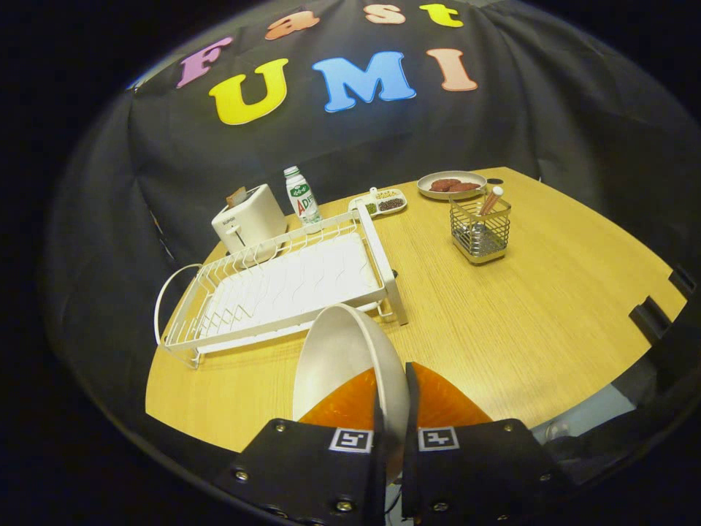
Tell me how far into the scene the white toaster near (248, 218) sits, measured from the camera.
18.8 inches

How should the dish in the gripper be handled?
Grip it firmly but gently, and set it down slowly.

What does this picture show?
A gripper with orange fingers holds a white dish over a wooden table with a dish rack, a toaster, a bottle and other kitchen items, in front of a black cloth with colourful letters.

Depth reading at the wooden table near (547, 315)?
7.9 inches

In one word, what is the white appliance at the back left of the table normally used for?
Toasting

Checking: how far is the dish rack near (283, 288) from my camera right now?
16.9 inches

